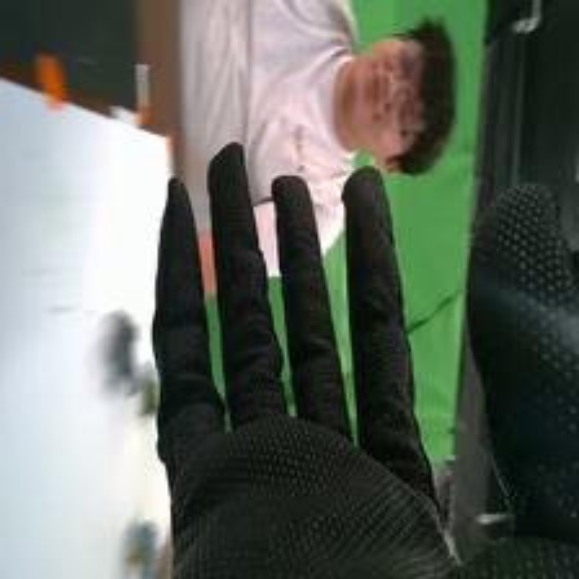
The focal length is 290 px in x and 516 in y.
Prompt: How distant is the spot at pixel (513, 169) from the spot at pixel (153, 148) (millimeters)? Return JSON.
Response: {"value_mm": 2414}

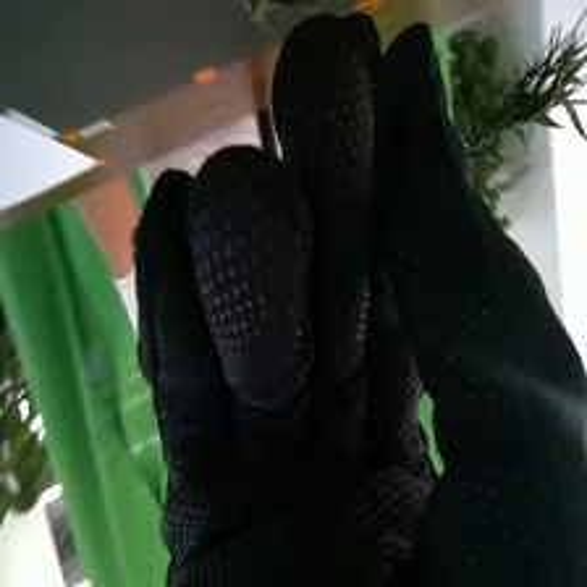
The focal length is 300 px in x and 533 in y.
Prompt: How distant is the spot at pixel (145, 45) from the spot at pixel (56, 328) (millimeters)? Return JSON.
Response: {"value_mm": 1312}

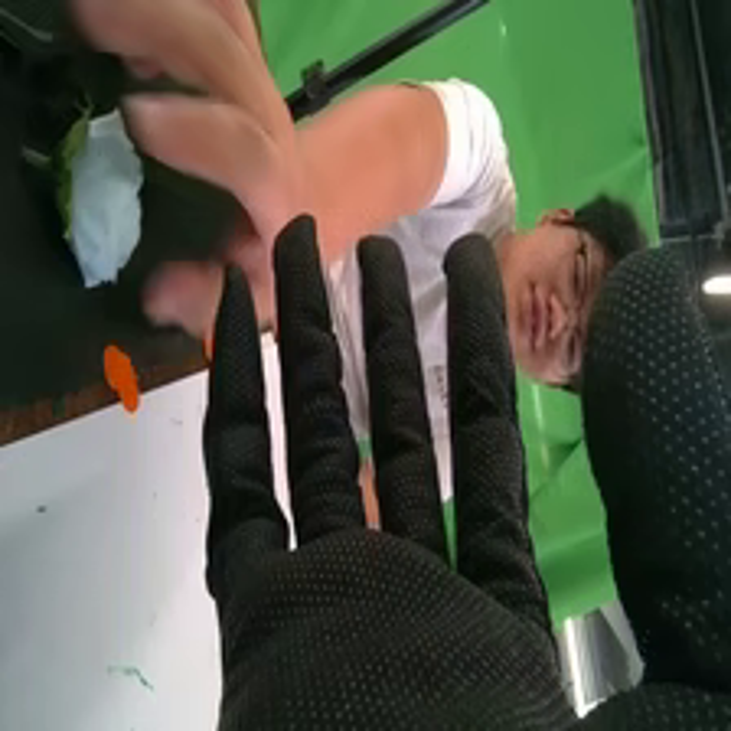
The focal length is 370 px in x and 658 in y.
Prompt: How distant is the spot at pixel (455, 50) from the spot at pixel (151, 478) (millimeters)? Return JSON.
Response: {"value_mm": 1305}

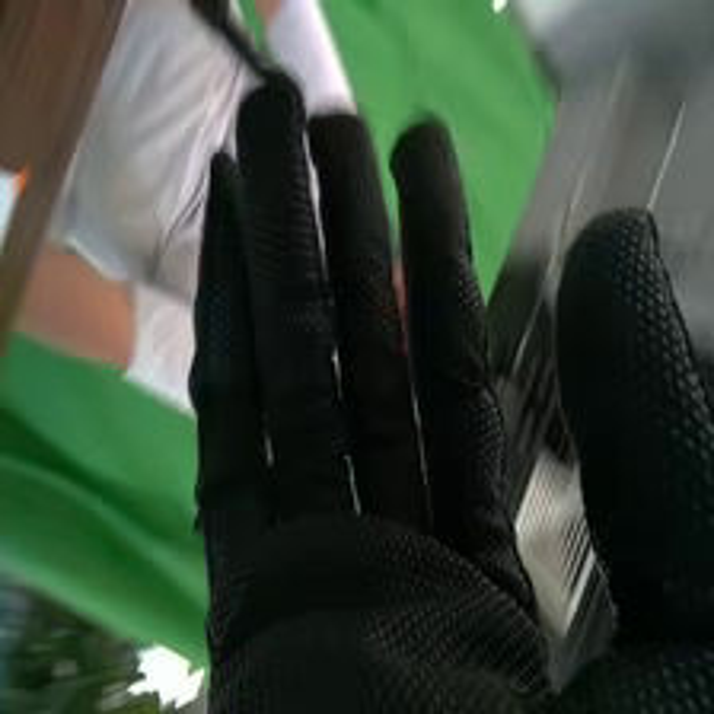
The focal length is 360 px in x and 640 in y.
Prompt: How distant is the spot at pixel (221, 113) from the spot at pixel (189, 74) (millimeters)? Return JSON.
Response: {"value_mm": 59}

